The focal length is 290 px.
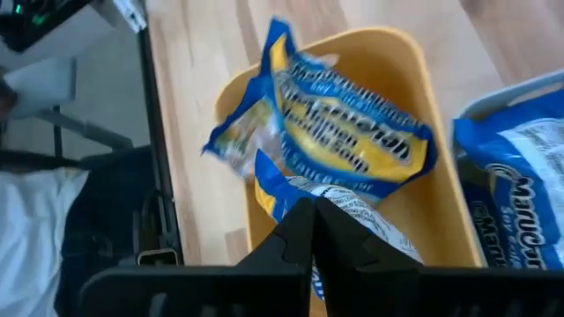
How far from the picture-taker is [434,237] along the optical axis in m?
0.192

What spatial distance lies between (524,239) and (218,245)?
0.758ft

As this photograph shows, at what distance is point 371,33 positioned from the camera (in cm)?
17.5

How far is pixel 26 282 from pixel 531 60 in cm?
83.6

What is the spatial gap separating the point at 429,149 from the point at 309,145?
2.66 inches

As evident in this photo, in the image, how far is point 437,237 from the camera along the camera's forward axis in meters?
0.187

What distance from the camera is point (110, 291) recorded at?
0.035 metres

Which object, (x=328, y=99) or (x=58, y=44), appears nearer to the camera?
(x=328, y=99)

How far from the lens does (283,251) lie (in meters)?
0.066

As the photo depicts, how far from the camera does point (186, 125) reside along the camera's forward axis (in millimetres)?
321

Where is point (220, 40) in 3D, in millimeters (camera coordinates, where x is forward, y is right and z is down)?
(324, -75, -135)

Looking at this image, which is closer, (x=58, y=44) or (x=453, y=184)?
(x=453, y=184)

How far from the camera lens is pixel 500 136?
134 mm

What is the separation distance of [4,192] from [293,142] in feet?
2.397

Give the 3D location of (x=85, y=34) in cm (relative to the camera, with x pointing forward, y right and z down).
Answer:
(47.9, -34.0, -21.1)

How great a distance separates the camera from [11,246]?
0.568 meters

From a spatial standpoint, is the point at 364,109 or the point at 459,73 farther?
the point at 459,73
